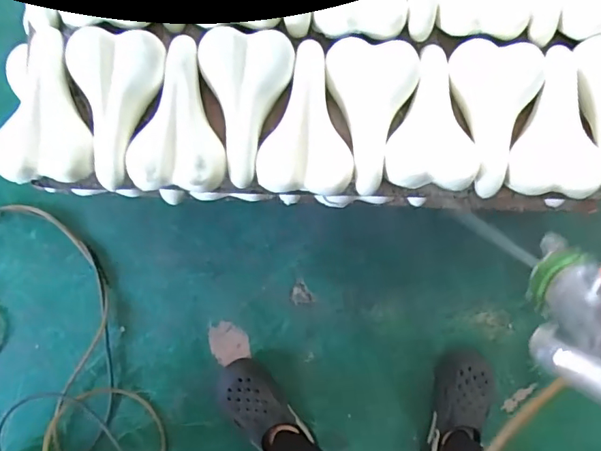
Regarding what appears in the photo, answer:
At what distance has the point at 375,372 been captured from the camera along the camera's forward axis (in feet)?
3.878

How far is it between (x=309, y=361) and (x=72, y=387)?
20.47 inches

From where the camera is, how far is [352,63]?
0.870 metres

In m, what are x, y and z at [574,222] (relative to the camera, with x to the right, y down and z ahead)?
(0.640, -0.007, 1.175)

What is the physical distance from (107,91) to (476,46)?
25.39 inches

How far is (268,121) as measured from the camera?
34.94 inches

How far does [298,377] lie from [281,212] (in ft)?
1.226

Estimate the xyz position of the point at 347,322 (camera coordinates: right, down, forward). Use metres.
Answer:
(0.110, 0.225, 1.165)

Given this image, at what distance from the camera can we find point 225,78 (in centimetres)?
85.7

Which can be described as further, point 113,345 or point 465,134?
point 113,345

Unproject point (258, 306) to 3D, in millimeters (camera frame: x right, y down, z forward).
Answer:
(-96, 187, 1155)

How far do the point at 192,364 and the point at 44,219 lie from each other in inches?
18.47

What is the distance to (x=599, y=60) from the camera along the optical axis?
895 millimetres

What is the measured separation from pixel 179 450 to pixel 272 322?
346mm

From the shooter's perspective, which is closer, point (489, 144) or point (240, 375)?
point (489, 144)

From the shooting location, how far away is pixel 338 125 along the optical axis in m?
0.892

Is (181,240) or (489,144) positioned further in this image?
(181,240)

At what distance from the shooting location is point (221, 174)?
84.5cm

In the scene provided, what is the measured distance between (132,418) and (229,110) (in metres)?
0.722

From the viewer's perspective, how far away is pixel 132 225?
115.0cm

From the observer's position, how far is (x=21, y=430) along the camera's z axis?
109.1 cm
